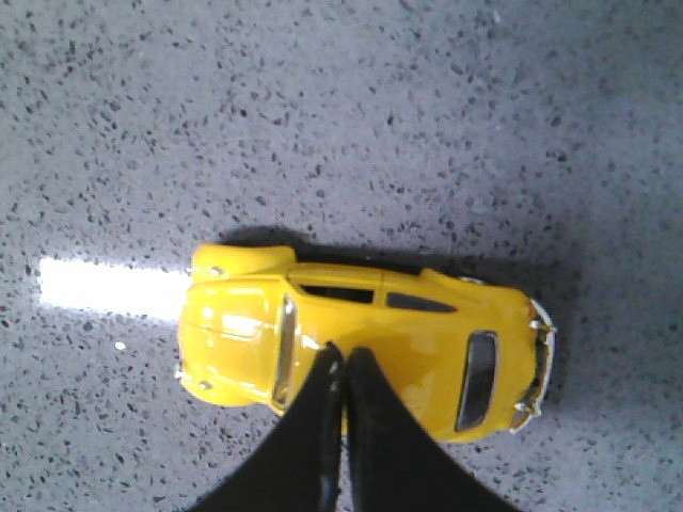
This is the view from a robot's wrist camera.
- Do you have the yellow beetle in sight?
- Yes
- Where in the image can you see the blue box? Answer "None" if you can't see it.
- None
